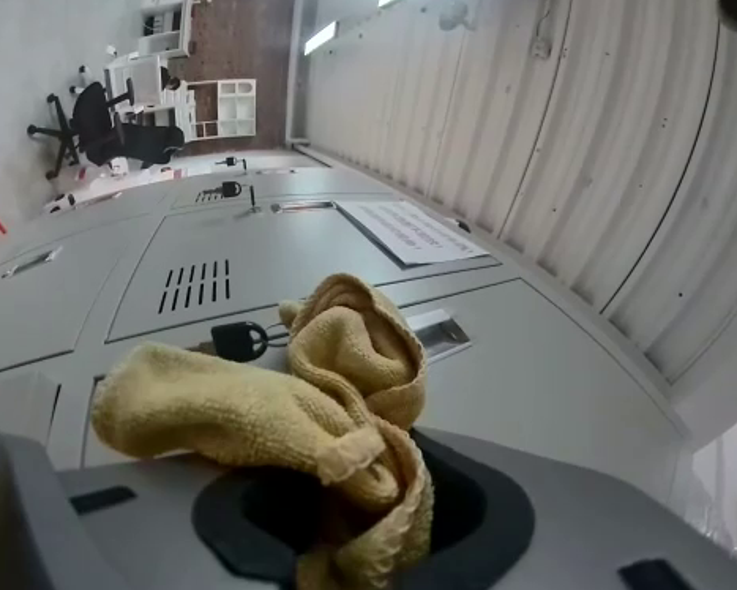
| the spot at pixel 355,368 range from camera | 9.1cm |
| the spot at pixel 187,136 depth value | 330.0cm |
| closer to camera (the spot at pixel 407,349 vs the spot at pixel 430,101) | the spot at pixel 407,349 |
